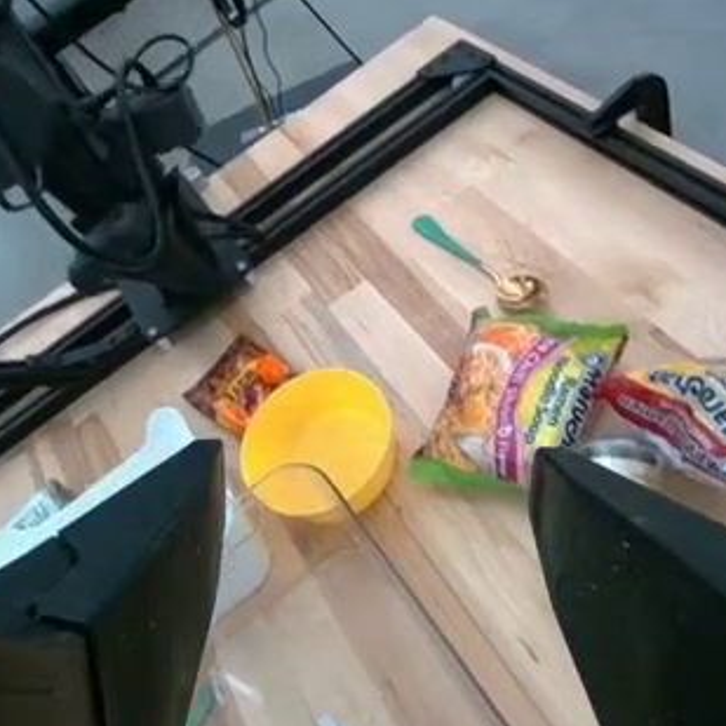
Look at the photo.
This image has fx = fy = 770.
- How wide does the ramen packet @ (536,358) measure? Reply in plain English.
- Probably around 0.100m.
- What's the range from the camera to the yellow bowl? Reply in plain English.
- Depth: 0.593m.
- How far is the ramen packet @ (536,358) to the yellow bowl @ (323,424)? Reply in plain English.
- About 0.169m.
